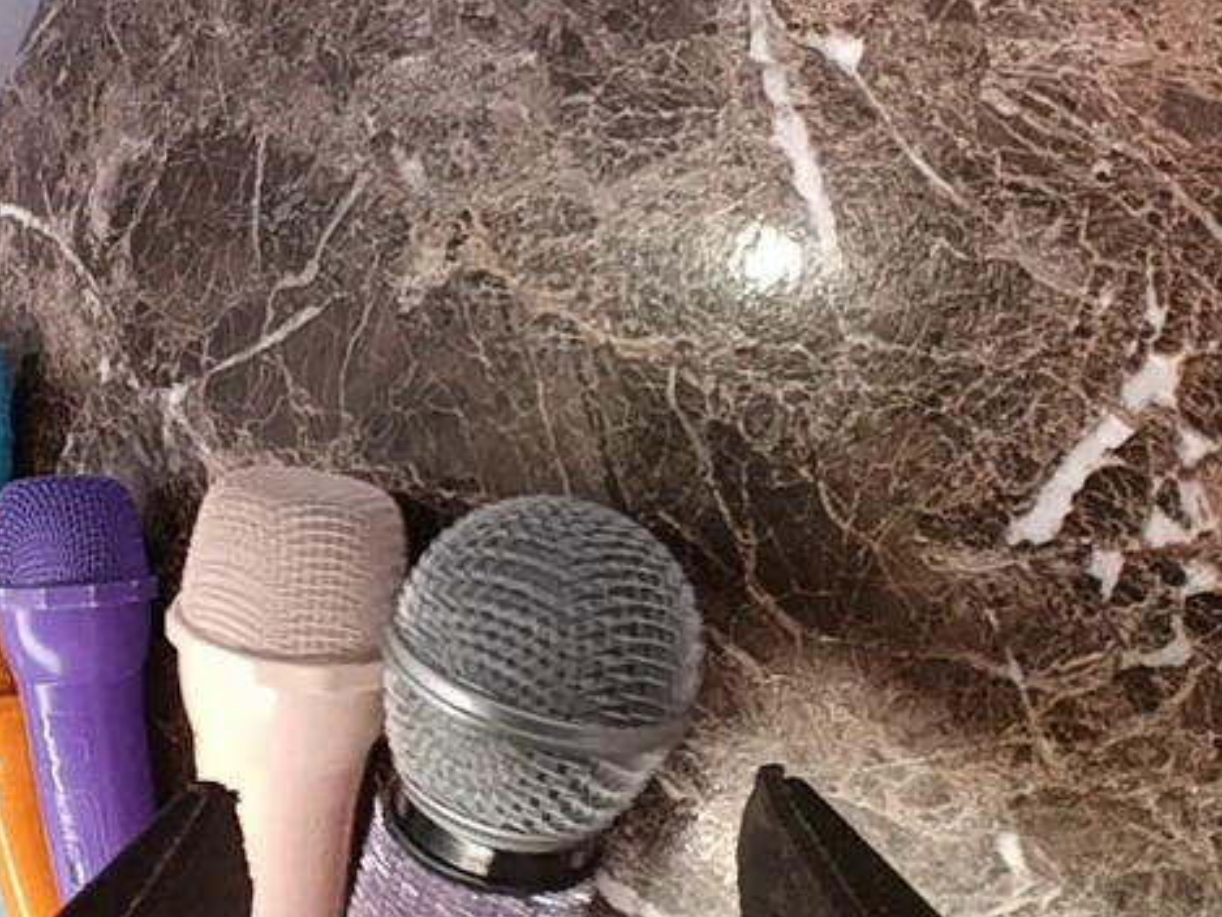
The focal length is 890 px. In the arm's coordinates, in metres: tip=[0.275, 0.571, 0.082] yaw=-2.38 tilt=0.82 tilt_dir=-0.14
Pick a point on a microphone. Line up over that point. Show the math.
Microphone: at (543, 676)
Going straight down, the gripper lands at: (580, 788)
Offset right in the picture ≈ -0.004 m
Offset up in the picture ≈ 0.016 m
Picture right, in the arm's axes = (cos(yaw), sin(yaw)) = (cos(-2.38), sin(-2.38)) = (-0.724, -0.690)
Picture up, in the arm's axes = (-sin(yaw), cos(yaw)) = (0.690, -0.724)
Move = offset right × picture right + offset up × picture up = -0.004 × (-0.724, -0.690) + 0.016 × (0.690, -0.724) = (0.014, -0.009) m
New position = tip + move = (0.275, 0.571) + (0.014, -0.009) = (0.289, 0.562) m
Distance to move = √(0.014² + (-0.009)²) = 0.017 m
Lined up to begin with (within 0.02 m)? 0.017 < 0.02, so yes
